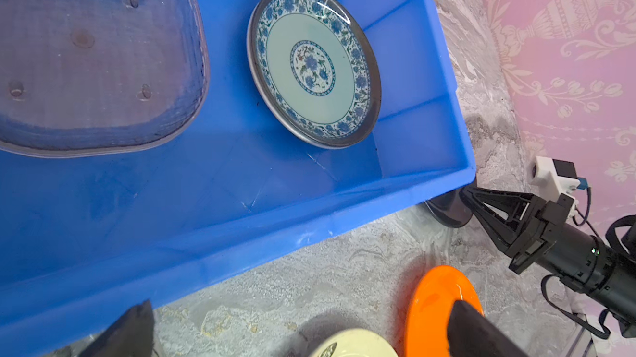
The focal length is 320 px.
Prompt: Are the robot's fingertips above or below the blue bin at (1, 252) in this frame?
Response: In the frame, the robot's fingertips are below the blue bin at (1, 252).

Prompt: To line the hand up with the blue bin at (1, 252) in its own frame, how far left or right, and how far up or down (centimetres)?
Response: The alignment correction needed for the blue bin at (1, 252) in the gripper's own frame is 15.2 centimetres left and 3.6 centimetres down.

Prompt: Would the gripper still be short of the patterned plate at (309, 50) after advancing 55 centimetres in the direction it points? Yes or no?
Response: No.

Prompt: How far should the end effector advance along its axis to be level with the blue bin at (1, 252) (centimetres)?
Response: About 5.9 centimetres along the axis.

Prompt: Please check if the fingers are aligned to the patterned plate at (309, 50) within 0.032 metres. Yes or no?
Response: Yes.

